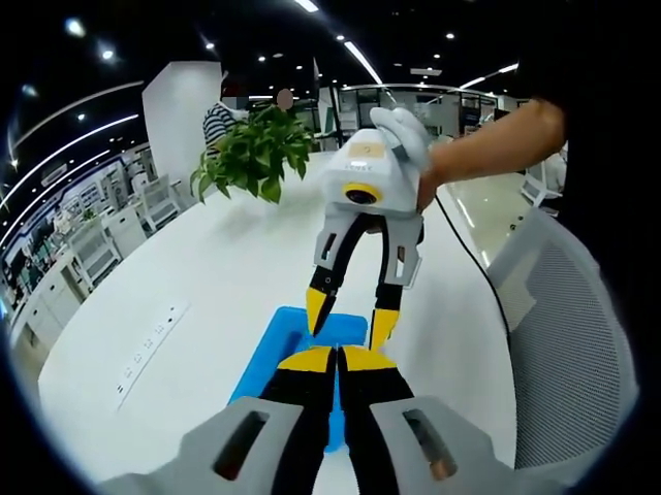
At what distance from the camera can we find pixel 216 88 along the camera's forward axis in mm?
2380

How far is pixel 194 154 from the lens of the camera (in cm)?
242.6

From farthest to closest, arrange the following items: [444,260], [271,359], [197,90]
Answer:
[197,90]
[444,260]
[271,359]

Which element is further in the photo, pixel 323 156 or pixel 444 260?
pixel 323 156

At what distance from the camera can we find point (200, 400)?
0.670 ft

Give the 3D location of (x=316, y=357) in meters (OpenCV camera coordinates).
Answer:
(-0.009, 0.053, 0.096)

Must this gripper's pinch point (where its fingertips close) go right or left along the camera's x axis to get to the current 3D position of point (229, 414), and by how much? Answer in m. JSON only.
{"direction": "left", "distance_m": 0.034}

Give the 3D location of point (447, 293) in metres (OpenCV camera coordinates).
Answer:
(0.192, 0.076, 0.330)

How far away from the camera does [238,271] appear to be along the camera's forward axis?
447 millimetres

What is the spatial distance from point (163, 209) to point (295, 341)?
2.650 m

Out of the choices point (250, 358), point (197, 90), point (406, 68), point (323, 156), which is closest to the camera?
point (250, 358)

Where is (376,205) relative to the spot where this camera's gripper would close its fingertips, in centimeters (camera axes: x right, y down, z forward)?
(2.8, -9.1, 4.8)

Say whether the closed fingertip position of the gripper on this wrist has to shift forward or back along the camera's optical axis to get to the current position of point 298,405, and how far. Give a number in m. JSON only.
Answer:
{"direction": "back", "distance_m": 0.061}

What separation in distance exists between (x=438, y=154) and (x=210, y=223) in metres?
0.764

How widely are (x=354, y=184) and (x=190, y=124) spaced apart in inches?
135.75

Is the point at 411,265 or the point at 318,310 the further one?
the point at 318,310

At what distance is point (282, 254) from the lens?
0.487 m

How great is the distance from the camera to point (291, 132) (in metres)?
0.545

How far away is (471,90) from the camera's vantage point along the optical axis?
3.793 metres

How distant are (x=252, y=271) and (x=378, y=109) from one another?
1.318 ft

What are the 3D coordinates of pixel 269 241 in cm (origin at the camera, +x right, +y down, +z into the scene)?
(-16.9, -1.7, 54.2)

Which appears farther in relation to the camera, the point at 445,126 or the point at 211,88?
the point at 445,126

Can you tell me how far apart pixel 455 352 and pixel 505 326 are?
0.112 m

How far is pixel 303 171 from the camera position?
0.660 m

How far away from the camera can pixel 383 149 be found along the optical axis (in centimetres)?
13.3

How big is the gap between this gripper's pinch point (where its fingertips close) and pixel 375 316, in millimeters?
69

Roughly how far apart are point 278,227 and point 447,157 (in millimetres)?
492
